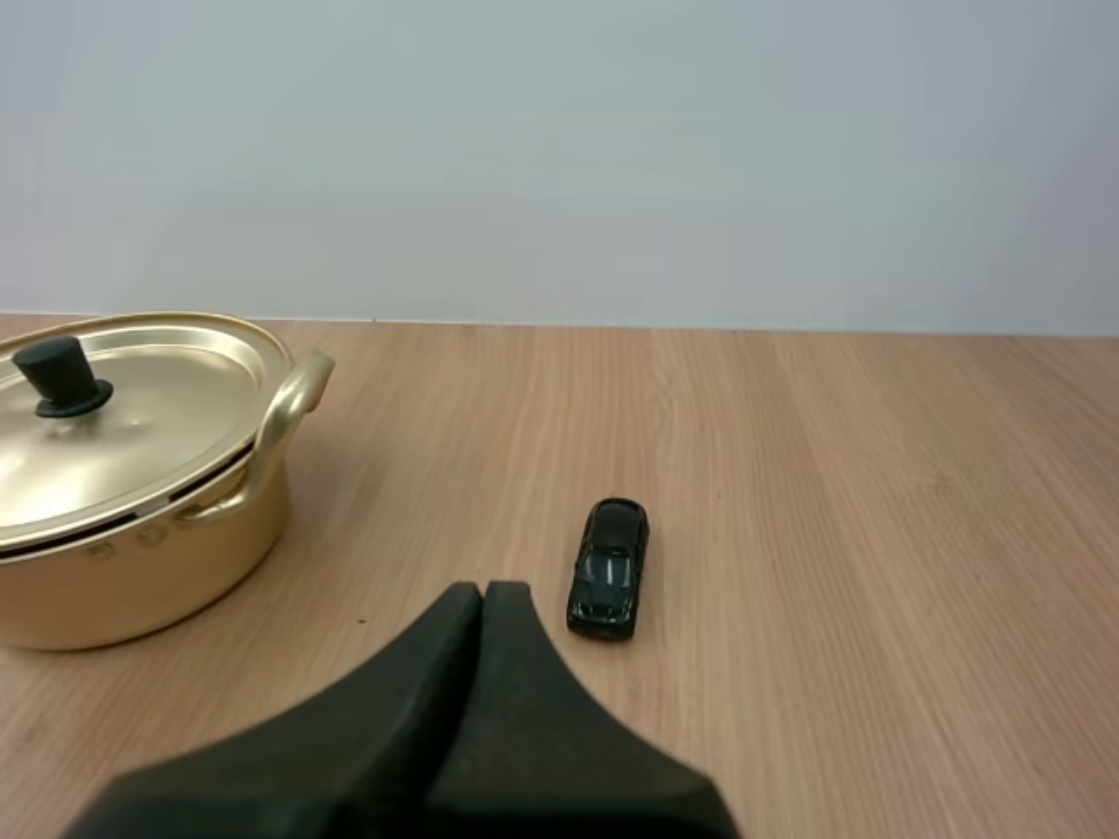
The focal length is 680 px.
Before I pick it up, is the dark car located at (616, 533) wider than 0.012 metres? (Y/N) Y
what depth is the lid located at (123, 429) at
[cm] ~25.9 centimetres
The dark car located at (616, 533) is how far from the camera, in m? ~0.286 metres
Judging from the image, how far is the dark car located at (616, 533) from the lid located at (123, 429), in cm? ~19.9 centimetres
